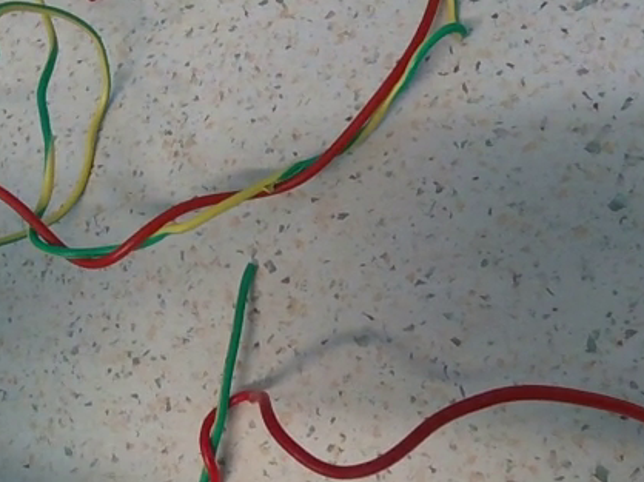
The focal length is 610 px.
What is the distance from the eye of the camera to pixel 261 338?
0.187m

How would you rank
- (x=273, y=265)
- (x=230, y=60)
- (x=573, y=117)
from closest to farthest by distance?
1. (x=573, y=117)
2. (x=273, y=265)
3. (x=230, y=60)

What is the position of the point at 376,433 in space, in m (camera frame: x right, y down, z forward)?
(0.015, 0.053, 0.162)

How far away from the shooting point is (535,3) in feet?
0.580

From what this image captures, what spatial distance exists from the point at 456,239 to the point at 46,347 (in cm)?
15.6

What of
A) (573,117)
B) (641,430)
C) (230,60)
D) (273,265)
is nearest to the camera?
(641,430)

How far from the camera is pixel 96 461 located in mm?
202

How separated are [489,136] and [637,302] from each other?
61mm

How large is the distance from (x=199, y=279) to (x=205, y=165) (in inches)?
1.60

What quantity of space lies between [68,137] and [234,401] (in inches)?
5.29

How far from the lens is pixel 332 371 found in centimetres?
17.3

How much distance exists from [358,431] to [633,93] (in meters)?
0.118

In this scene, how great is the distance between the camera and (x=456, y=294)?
163 millimetres

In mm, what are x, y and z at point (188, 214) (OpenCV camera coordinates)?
(-44, -8, 205)

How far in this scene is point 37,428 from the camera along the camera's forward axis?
21.8 cm

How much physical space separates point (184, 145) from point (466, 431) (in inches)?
5.49

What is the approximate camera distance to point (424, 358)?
6.38 inches

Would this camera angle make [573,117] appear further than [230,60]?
No

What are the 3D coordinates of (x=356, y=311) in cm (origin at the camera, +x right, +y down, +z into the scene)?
(1.0, 2.1, 17.5)

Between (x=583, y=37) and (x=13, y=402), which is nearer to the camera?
(x=583, y=37)

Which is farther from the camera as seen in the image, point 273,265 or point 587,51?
point 273,265

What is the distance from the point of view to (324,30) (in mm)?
208

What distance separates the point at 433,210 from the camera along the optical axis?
6.81 inches
